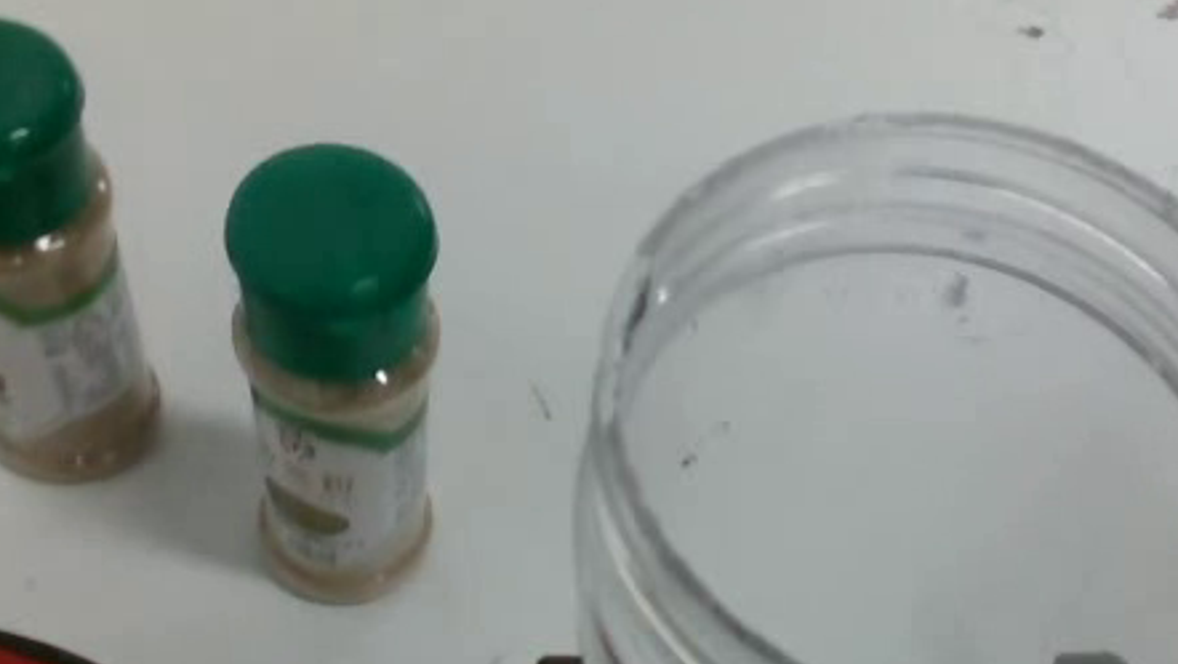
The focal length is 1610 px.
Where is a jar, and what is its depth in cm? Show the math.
Position in the image: (331, 228)
Edge pixels: (247, 375), (431, 370)
Size in the image = √((431 − 247)² + (375 − 370)²) = 184 px
Physical size ≈ 3.3 cm
Distance = focal length × physical size ÷ size in the image = 1610 × 3.3 ÷ 184 = 28.9 cm
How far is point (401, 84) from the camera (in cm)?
44.5
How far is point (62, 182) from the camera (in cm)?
29.9
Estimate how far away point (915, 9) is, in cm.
47.9
